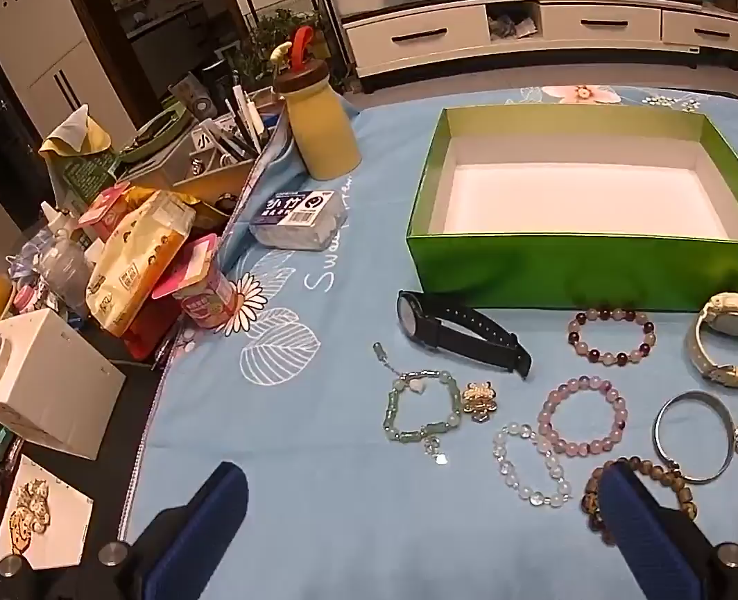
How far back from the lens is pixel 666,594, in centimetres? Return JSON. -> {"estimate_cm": 5.3}
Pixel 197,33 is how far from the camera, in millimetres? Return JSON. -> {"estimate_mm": 3000}
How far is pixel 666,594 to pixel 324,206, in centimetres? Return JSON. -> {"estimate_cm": 40.1}
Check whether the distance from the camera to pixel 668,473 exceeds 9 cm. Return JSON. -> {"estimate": true}
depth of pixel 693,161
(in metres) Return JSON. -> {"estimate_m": 0.340}
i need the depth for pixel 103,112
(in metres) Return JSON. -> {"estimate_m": 2.140}
